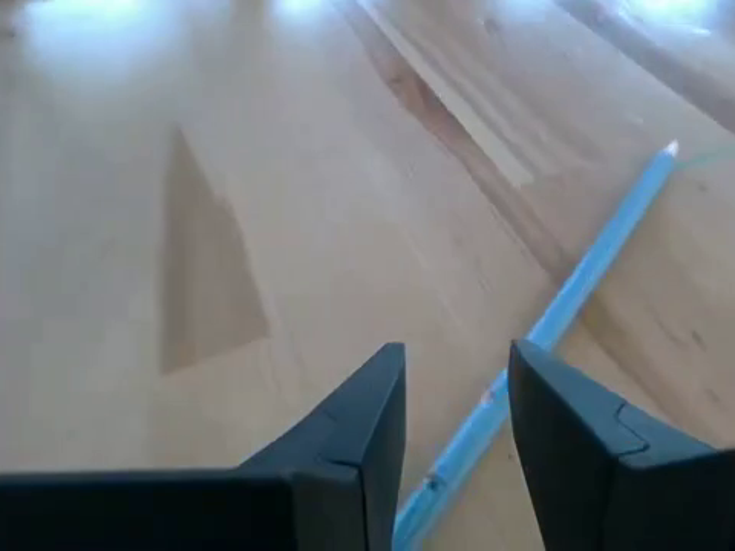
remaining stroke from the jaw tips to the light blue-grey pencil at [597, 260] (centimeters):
4.8
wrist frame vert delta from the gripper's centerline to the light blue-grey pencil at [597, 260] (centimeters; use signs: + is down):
-0.7
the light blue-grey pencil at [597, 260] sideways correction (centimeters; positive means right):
4.8
